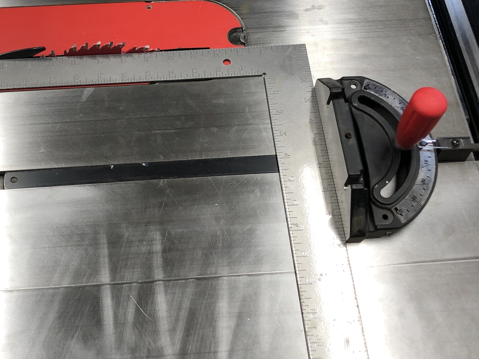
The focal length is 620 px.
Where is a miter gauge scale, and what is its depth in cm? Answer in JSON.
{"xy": [382, 151], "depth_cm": 60.1}
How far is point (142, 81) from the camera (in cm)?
66.9
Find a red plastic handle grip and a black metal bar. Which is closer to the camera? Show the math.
Red plastic handle grip: at (420, 117), depth ≈ 54.3 cm
Black metal bar: at (140, 171), depth ≈ 62.8 cm
Compare the depths: 54.3 < 62.8
Closer to the camera: red plastic handle grip
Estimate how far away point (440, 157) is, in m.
0.630
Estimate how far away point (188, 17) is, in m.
0.713
